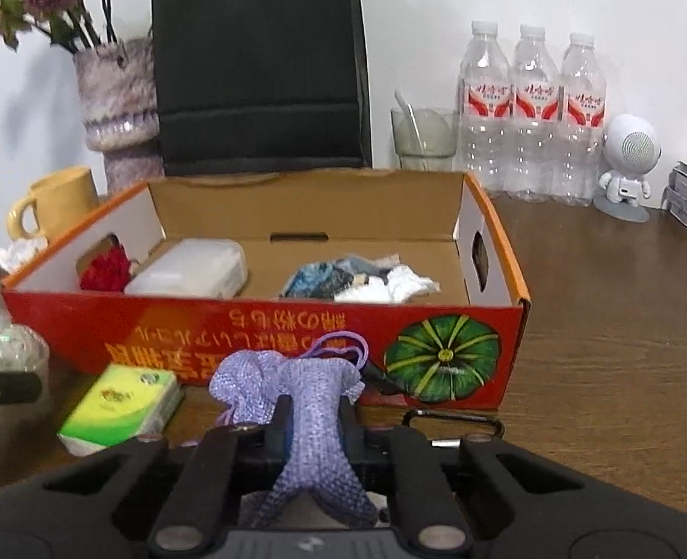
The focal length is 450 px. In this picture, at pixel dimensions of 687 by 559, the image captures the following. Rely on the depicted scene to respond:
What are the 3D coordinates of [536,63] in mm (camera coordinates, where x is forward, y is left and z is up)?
(469, -241, 266)

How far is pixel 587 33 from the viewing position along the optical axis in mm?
463

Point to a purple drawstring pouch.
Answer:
(312,408)

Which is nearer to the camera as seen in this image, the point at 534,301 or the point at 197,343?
the point at 197,343

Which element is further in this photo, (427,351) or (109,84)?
(109,84)

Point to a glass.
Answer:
[423, 140]

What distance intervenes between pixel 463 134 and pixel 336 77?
0.175 metres

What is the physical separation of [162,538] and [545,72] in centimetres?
57.8

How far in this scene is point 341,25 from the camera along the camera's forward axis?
0.423m

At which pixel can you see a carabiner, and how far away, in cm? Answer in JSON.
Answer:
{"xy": [458, 417], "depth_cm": 23.2}

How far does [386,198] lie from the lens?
0.419 metres

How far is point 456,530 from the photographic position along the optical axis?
5.7 cm

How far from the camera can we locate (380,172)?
0.410 metres

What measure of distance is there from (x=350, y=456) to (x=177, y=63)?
20.75 inches

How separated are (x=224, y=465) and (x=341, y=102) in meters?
0.452

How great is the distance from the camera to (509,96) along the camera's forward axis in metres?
0.488

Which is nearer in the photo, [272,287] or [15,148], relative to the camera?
[272,287]

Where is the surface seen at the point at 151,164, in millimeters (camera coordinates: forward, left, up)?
(576, 267, 164)

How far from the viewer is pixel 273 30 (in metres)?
0.444

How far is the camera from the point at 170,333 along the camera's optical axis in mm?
235
